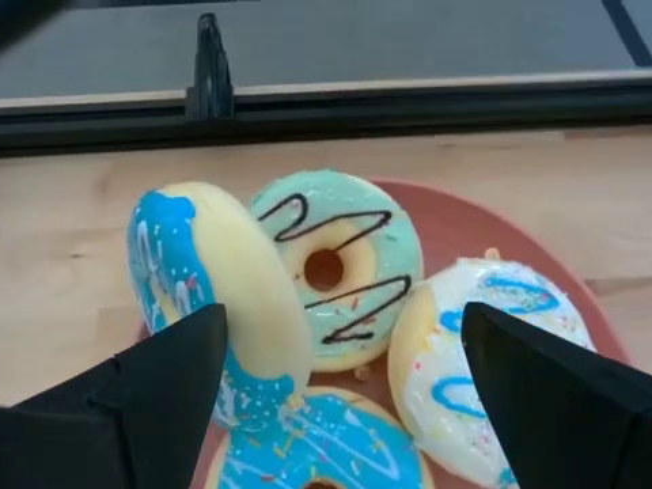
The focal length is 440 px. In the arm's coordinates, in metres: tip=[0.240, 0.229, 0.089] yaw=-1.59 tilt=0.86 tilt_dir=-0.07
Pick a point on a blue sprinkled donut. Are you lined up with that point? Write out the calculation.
Blue sprinkled donut: pixel (311, 448)
Spot straight below the gripper: (325, 384)
Gap right in the picture ≈ -0.006 m
Gap up in the picture ≈ -0.023 m
Picture right, in the arm's axes = (cos(yaw), sin(yaw)) = (cos(-1.59), sin(-1.59)) = (-0.019, -1.000)
Picture up, in the arm's axes = (-sin(yaw), cos(yaw)) = (1.000, -0.019)
Move = gap right * picture right + gap up * picture up = -0.006 * (-0.019, -1.000) + (-0.023) * (1.000, -0.019) = (-0.023, 0.006) m
Goal = tip + move = (0.240, 0.229) + (-0.023, 0.006) = (0.217, 0.235) m
Distance to move = sqrt((-0.023)^2 + 0.006^2) = 0.024 m
Lined up (within 0.02 m)? 0.024 >= 0.02, so no
